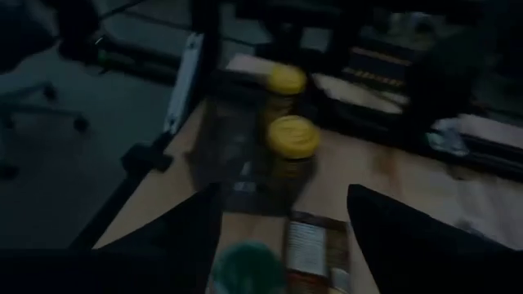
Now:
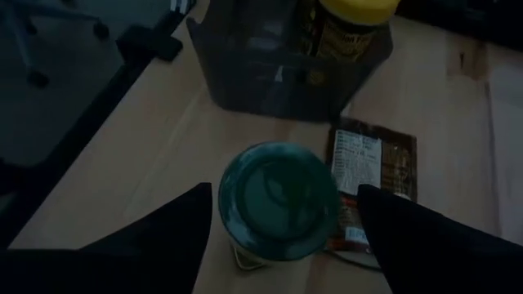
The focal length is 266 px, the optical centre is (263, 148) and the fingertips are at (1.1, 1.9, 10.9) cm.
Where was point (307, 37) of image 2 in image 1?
[263, 161]
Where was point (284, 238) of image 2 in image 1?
out of view
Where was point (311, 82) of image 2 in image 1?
[270, 189]
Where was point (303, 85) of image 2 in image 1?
[263, 193]
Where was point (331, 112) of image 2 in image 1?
[286, 208]
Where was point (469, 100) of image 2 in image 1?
[385, 193]
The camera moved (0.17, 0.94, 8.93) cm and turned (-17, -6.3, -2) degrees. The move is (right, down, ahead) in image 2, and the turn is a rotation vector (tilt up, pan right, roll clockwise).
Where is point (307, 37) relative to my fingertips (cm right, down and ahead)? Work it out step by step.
Match in image 1: (263, 161)
Lens distortion: small
Corrected for the turn = (263, 161) rotated by (17, 6.3, 2) degrees = (294, 81)
Disparity in y = 81 - 37 = 44 px
Pixels from centre = 81 - 148 = -67 px
Depth = (focal length * move down - pixels from centre * move ahead) / disparity = (266 * 0.94 - (-67) * 8.93) / 44 = (250.04 - (-598.31)) / 44 = 848.35 / 44 = 19.3 cm
Right of the camera = (x - centre x) * depth / focal length = (307 - 263) * 19.3 / 266 = 3.2 cm
Down from the camera = (y - centre y) * depth / focal length = (37 - 148) * 19.3 / 266 = -8.1 cm
Offset = (right, down, depth) - fingertips = (3.2, -8.1, 19.3) - (1.1, 1.9, 10.9) = (2.1, -10.0, 8.4) cm
If I closed now, would that point be between the fingertips? no
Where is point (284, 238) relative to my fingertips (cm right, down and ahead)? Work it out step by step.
Match in image 1: out of view, so can't triangulate
Estimated depth ≈ 9.1 cm
Right of the camera = (x - centre x) * depth / focal length = (284 - 263) * 9.1 / 266 = 0.7 cm
Down from the camera = (y - centre y) * depth / focal length = (238 - 148) * 9.1 / 266 = 3.1 cm
Offset = (right, down, depth) - fingertips = (0.7, 3.1, 9.1) - (1.1, 1.9, 10.9) = (-0.4, 1.2, -1.8) cm
If I closed now, would that point be between the fingertips? yes
